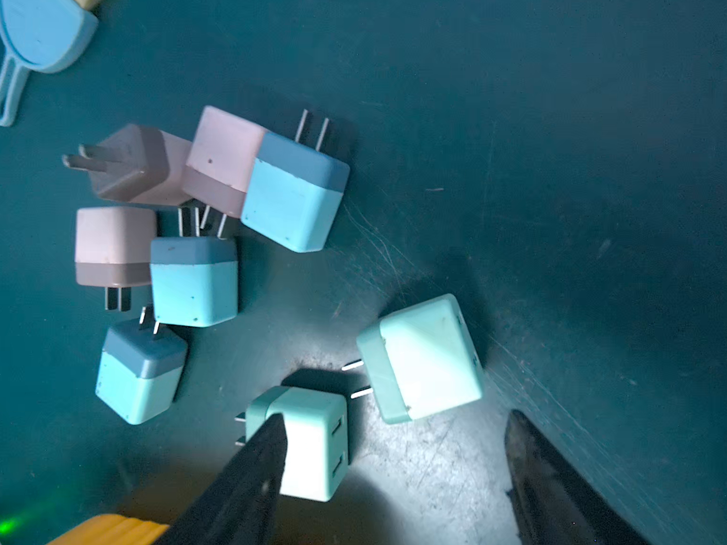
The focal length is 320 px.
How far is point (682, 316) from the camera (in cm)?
12.5
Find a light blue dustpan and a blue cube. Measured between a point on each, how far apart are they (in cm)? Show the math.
Light blue dustpan: at (46, 27), depth ≈ 23.4 cm
Blue cube: at (191, 264), depth ≈ 16.6 cm
Difference across the image ≈ 22.0 cm
Depth difference = 23.4 - 16.6 = 6.8 cm
Straight-line distance = √(difference across the image² + depth difference²) = √(22.0² + 6.8²) = 23.0 cm
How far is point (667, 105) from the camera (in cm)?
12.5
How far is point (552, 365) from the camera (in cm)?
14.0
